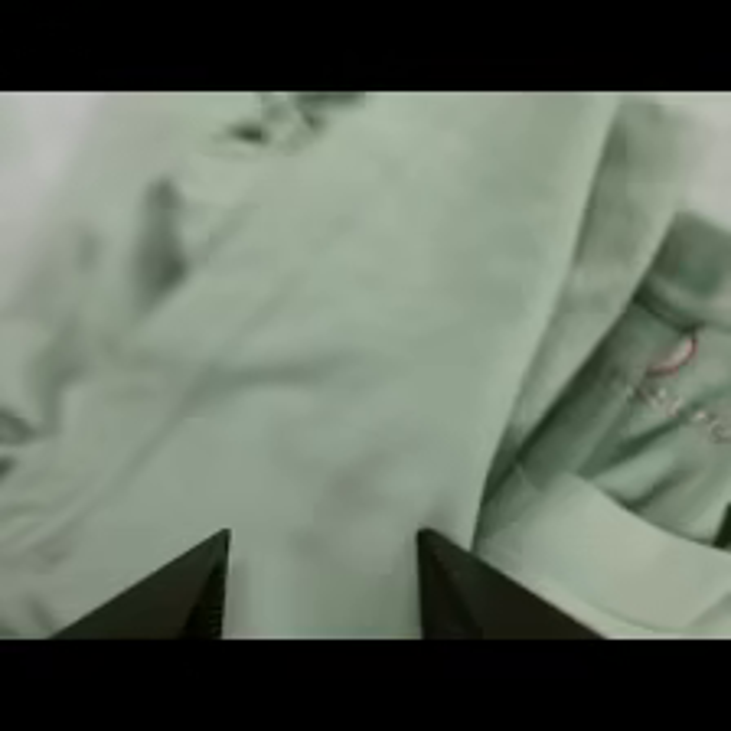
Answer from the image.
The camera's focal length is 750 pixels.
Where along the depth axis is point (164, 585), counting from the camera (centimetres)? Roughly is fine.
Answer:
15 cm.
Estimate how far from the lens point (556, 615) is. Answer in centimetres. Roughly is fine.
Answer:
14 cm.
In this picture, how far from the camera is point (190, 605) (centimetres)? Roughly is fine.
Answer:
15 cm.
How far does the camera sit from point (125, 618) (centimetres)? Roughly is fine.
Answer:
14 cm.
